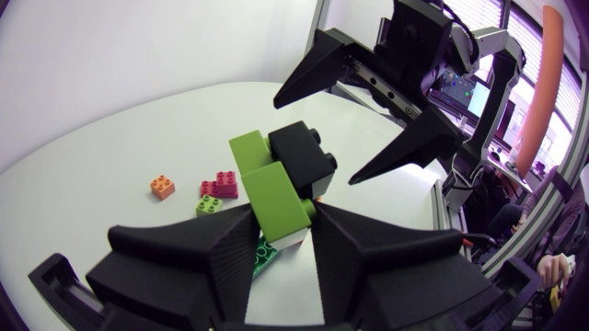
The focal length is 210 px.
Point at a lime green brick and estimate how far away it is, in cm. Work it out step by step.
Location: (281, 211)
Edge pixels: (264, 166), (293, 232)
Size in pixels = √((293 - 264)² + (232 - 166)²) = 72 px
Physical size ≈ 3.2 cm
Depth = focal length · physical size / size in pixels = 210 · 3.2 / 72 = 9.3 cm
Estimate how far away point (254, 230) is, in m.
0.09
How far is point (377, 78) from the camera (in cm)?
15.6
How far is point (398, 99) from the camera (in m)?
0.15
